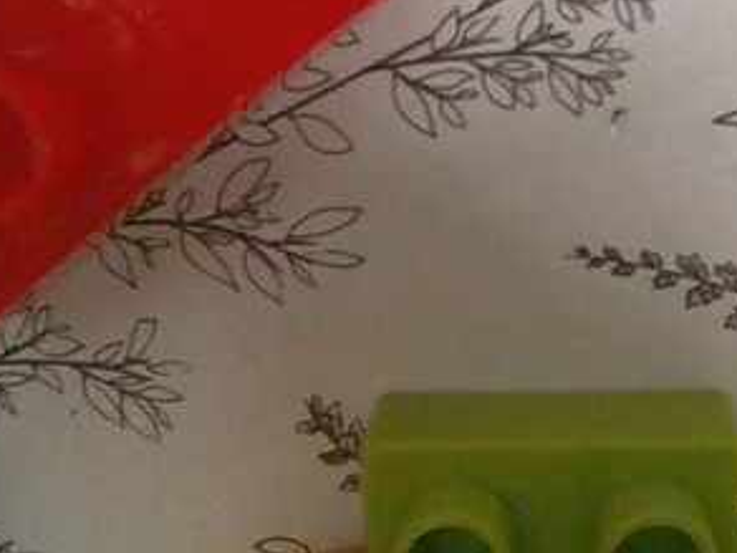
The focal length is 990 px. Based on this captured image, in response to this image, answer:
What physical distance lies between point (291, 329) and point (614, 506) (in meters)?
0.03

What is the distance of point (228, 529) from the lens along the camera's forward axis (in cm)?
9.8

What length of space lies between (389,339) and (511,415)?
0.01 metres

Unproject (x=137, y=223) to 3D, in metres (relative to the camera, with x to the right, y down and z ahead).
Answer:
(-0.019, -0.005, 0.088)

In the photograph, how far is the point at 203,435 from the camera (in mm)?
95

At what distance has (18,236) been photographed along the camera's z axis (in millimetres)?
70

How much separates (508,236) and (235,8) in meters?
0.03

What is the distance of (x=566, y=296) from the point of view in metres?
0.08

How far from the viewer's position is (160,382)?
0.09 m

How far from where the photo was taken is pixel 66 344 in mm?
94

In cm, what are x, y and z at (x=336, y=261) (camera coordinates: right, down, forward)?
(-0.2, -0.1, 8.6)

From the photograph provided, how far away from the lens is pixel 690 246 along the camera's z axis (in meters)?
0.08

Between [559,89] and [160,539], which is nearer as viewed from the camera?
[559,89]

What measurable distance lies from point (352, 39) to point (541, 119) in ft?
0.05

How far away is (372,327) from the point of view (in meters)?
0.09

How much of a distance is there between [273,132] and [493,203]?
19mm

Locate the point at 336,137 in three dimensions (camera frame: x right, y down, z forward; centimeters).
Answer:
(-0.2, -1.2, 8.3)

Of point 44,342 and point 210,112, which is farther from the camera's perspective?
point 44,342

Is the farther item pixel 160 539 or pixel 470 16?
pixel 160 539

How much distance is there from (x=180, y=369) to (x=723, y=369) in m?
0.05

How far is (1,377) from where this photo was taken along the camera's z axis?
0.10 meters
